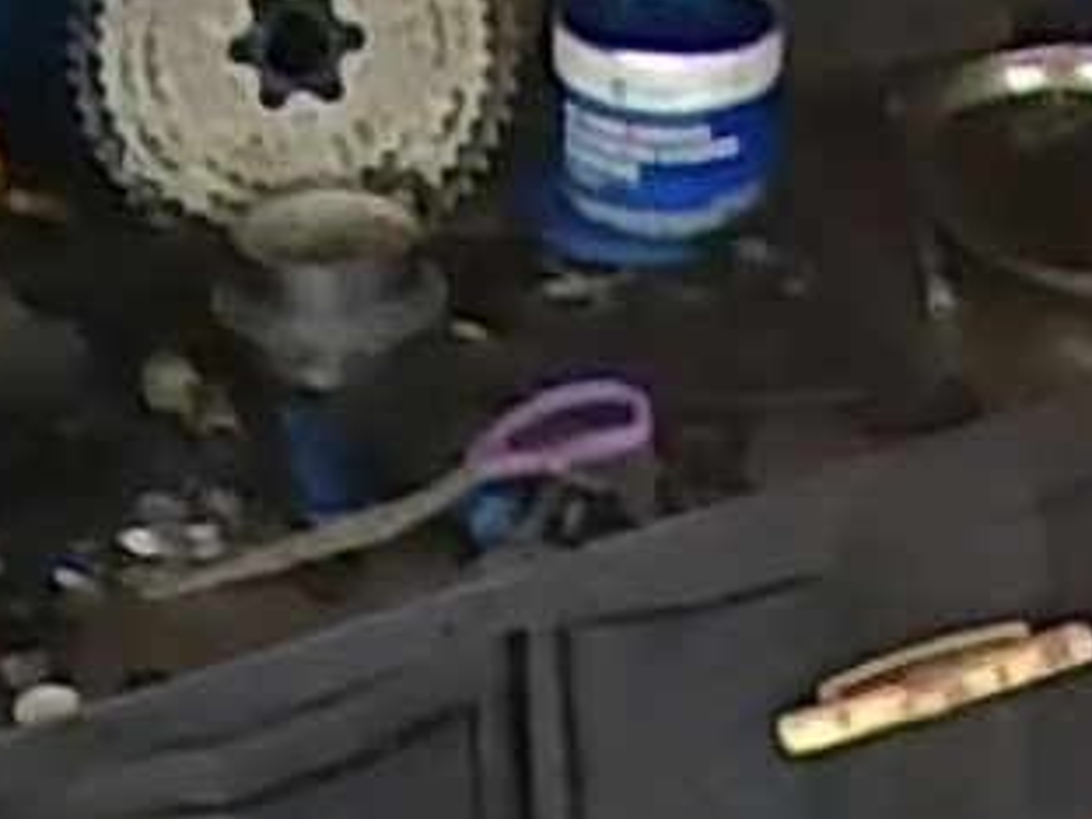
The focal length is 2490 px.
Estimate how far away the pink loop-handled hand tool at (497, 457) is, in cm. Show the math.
Edge pixels: (143, 585), (652, 402)
True size parallel to the image plane ≈ 21.3 cm
Size in pixels = sqrt((652 - 143)^2 + (585 - 402)^2) = 541 px
Distance = focal length * true size / size in pixels = 2490 * 21.3 / 541 = 98.0 cm
